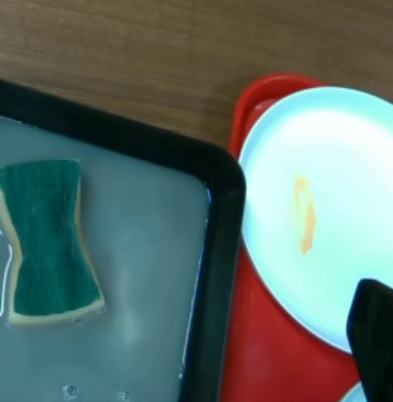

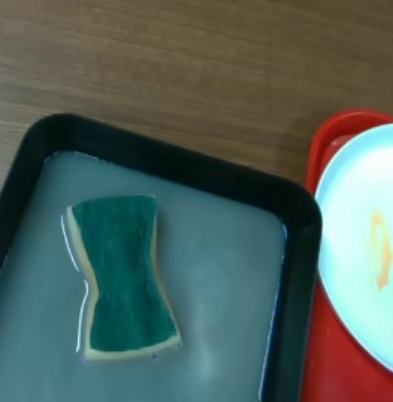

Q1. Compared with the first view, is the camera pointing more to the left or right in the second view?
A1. left

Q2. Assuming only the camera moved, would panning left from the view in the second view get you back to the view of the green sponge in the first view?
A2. no

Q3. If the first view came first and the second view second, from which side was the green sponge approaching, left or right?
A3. left

